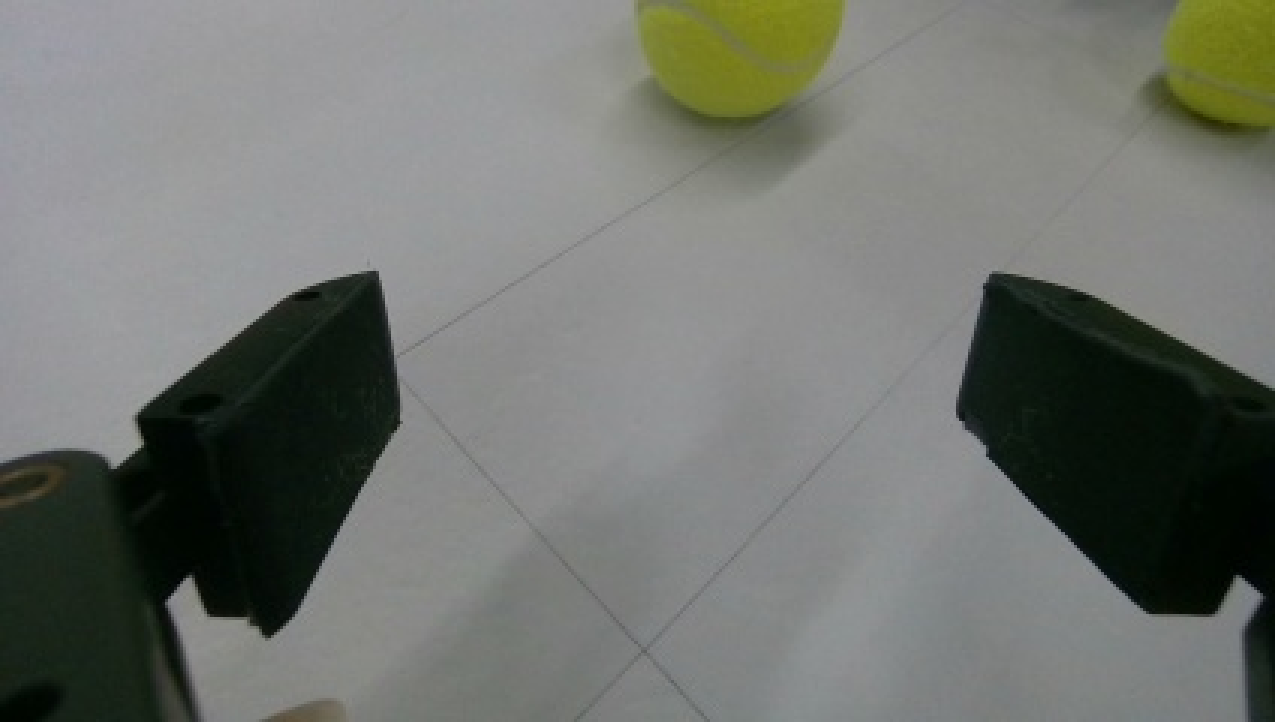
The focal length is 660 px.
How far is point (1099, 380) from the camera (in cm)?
7.2
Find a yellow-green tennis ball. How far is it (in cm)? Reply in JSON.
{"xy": [738, 52], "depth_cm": 19.1}
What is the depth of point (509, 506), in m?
0.144
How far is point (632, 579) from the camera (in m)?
0.137
